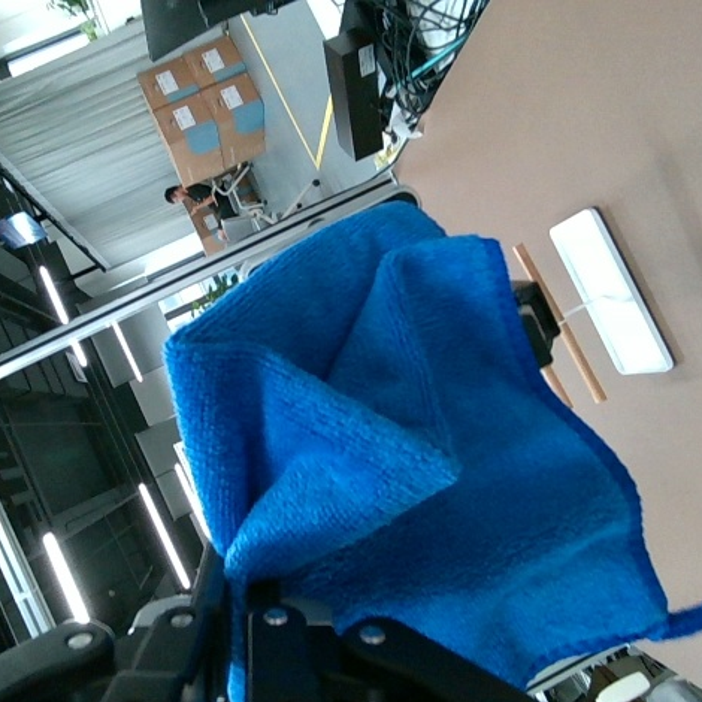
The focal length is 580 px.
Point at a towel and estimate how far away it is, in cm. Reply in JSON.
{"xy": [392, 466], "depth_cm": 12.2}
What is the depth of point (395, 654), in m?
0.103
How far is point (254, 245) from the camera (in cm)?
129.0
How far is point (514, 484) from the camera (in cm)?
15.0
